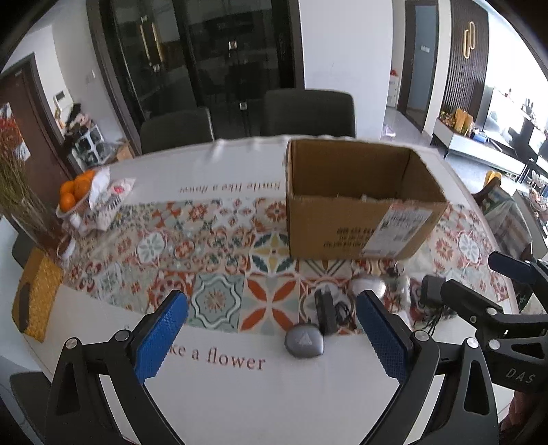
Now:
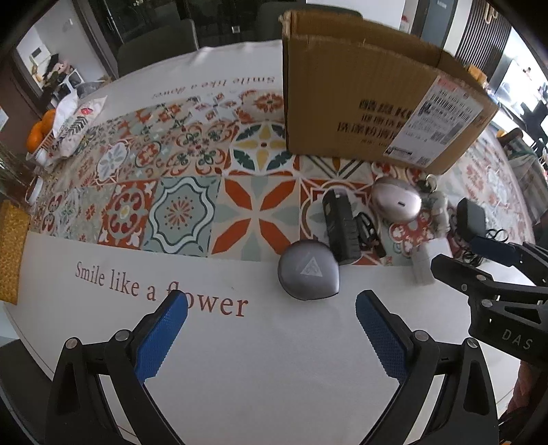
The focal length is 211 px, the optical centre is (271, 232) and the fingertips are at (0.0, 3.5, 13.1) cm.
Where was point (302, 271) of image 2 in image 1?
[300, 341]
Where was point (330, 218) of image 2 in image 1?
[318, 307]
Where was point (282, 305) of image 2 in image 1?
[288, 363]
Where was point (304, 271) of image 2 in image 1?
[301, 341]
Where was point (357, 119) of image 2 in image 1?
[336, 239]
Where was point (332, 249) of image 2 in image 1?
[319, 327]
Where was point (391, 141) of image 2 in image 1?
[364, 247]
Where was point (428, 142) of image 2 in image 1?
[392, 242]
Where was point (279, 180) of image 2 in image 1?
[285, 280]
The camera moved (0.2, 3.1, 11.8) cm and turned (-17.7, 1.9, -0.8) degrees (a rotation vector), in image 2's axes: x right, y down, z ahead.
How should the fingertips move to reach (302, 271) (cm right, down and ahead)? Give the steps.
Match in image 1: (300, 341)
Lens distortion: too large to triangulate
Depth: about 17.3 cm
Right of the camera = (x - centre x) * depth / focal length = (302 - 271) * 17.3 / 211 = 2.5 cm
Down from the camera = (y - centre y) * depth / focal length = (271 - 232) * 17.3 / 211 = 3.2 cm
From the fingertips = (right, down, depth) - fingertips = (2.5, 3.2, 17.3) - (0.0, 3.5, 13.1) = (2.5, -0.3, 4.2) cm
Would the fingertips close on that exact spot? no
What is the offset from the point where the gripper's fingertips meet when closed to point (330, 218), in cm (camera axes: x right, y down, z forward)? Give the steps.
Match in image 1: (318, 307)
Lens distortion: too large to triangulate
Depth: about 19.9 cm
Right of the camera: about 5.7 cm
Down from the camera: about -1.4 cm
From the fingertips = (right, down, depth) - fingertips = (5.7, -1.4, 19.9) - (0.0, 3.5, 13.1) = (5.7, -4.9, 6.8) cm
Would the fingertips close on that exact spot? no
